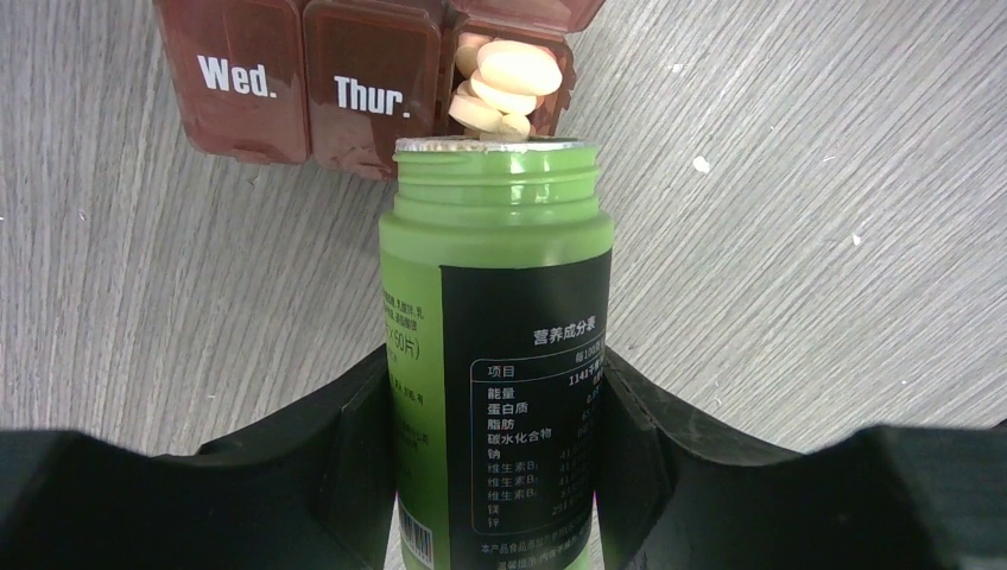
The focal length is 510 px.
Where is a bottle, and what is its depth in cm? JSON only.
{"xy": [498, 230], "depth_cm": 9.2}
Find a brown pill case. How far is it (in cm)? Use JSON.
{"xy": [312, 77], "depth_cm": 11.2}
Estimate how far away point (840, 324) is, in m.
0.18
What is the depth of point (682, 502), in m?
0.07
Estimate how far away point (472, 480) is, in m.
0.10
